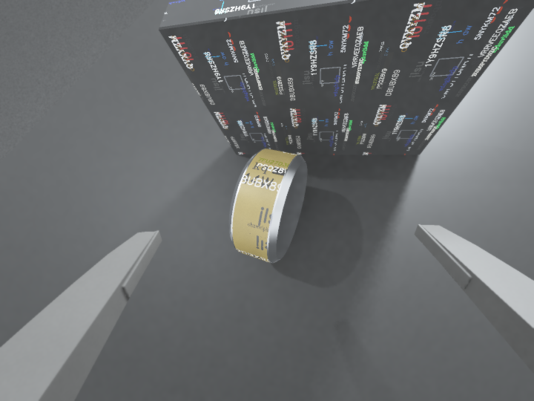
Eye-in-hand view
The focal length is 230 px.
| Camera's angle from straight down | 23° |
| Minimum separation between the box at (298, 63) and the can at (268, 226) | 27 mm |
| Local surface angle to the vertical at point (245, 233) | 43° |
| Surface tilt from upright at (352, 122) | 0° |
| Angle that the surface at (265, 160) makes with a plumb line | 63° |
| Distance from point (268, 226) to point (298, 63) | 102 mm |
